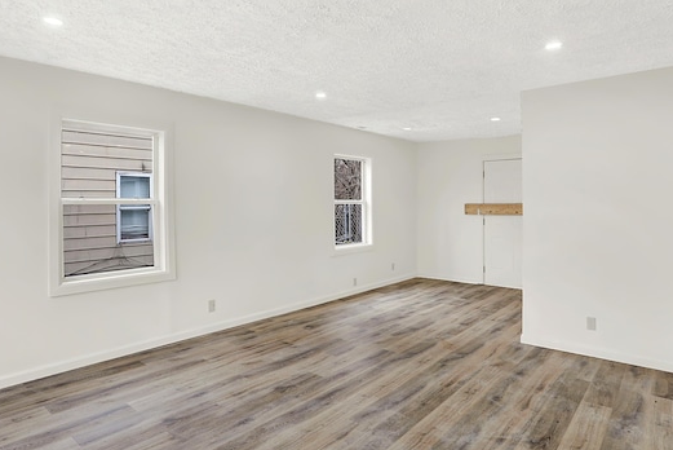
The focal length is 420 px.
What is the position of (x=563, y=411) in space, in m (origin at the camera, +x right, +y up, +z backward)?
(1.46, -1.20, -2.76)

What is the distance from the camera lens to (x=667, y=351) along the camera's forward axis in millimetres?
3427

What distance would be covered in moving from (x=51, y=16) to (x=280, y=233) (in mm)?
3230

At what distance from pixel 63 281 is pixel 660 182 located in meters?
4.88

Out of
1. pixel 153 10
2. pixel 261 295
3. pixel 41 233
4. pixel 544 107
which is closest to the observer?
pixel 153 10

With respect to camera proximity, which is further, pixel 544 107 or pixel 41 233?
pixel 544 107

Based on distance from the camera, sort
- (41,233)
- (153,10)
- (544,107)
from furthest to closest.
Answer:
(544,107)
(41,233)
(153,10)

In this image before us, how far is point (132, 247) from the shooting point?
14.5 ft

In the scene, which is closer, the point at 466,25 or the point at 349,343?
the point at 466,25

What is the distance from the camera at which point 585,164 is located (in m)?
3.70

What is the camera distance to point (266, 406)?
113 inches

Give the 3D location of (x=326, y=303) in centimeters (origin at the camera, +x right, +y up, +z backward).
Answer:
(-14, -105, -576)

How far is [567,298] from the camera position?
3.86 m

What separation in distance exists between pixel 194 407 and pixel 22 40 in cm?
267

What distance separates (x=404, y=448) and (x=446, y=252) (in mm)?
5310

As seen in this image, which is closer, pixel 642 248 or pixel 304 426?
pixel 304 426

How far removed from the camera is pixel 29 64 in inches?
126

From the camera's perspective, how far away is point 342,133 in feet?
19.8

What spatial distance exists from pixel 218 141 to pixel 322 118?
1.51 m

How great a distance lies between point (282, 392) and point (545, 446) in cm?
170

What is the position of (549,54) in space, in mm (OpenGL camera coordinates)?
(1553, 1239, -3048)

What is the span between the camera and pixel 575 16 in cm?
241

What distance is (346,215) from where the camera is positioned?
6514 mm
